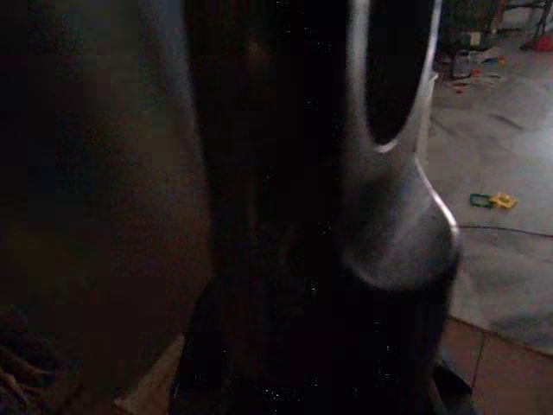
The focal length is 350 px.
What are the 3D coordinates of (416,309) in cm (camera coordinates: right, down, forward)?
(2.3, 1.7, 6.0)

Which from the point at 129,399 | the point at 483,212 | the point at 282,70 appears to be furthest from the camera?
the point at 483,212

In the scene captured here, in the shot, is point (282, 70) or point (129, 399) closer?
point (282, 70)

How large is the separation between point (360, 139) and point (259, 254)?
28 mm

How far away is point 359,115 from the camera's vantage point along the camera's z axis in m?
0.061

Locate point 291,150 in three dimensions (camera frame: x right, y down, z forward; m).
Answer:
(0.002, -0.010, 0.061)

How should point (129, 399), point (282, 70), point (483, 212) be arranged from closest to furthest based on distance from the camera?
point (282, 70) → point (129, 399) → point (483, 212)

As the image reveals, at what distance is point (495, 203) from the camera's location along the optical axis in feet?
3.608

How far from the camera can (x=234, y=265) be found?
69 millimetres

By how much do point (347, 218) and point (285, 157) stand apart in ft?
0.054

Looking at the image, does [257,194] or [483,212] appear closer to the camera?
[257,194]

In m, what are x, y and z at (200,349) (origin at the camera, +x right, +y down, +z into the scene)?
(-0.016, 0.029, 0.074)

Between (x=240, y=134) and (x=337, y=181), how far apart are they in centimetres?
1.9

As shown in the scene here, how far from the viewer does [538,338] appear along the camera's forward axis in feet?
2.579

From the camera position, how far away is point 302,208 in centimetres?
6.5

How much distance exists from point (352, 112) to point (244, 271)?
0.035m

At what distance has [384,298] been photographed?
6.1 centimetres

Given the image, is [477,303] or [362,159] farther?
[477,303]

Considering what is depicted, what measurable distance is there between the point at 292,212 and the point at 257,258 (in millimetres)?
11

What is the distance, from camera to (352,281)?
63 mm

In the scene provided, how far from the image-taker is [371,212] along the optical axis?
0.220 feet

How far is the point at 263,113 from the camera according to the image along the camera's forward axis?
2.40 inches
